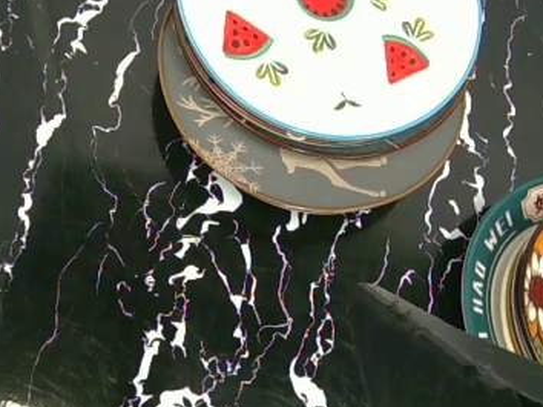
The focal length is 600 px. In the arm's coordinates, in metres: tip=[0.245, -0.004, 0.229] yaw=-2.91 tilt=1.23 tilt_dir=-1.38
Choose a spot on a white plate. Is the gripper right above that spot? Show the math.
White plate: at (322, 57)
Going straight down, the gripper lands at: (142, 386)
Gap right in the image ≈ 0.107 m
Gap up in the image ≈ 0.202 m
Image right, in the arm's axes = (cos(yaw), sin(yaw)) = (cos(-2.91), sin(-2.91)) = (-0.973, -0.230)
Image up, in the arm's axes = (-sin(yaw), cos(yaw)) = (0.230, -0.973)
Move = gap right × image right + gap up × image up = 0.107 × (-0.973, -0.230) + 0.202 × (0.230, -0.973) = (-0.058, -0.221) m
Goal = tip + move = (0.245, -0.004) + (-0.058, -0.221) = (0.187, -0.225) m
Distance to move = √((-0.058)² + (-0.221)²) = 0.228 m
Lined up (within 0.02 m)? 0.228 ≥ 0.02, so no
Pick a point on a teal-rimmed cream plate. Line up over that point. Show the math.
Teal-rimmed cream plate: at (499, 240)
Going straight down, the gripper lands at: (142, 386)
Gap right in the image ≈ 0.231 m
Gap up in the image ≈ 0.095 m
Image right, in the arm's axes = (cos(yaw), sin(yaw)) = (cos(-2.91), sin(-2.91)) = (-0.973, -0.230)
Image up, in the arm's axes = (-sin(yaw), cos(yaw)) = (0.230, -0.973)
Move = gap right × image right + gap up × image up = 0.231 × (-0.973, -0.230) + 0.095 × (0.230, -0.973) = (-0.203, -0.146) m
Goal = tip + move = (0.245, -0.004) + (-0.203, -0.146) = (0.042, -0.150) m
Distance to move = √((-0.203)² + (-0.146)²) = 0.250 m
Already lined up (within 0.02 m)? 0.250 ≥ 0.02, so no
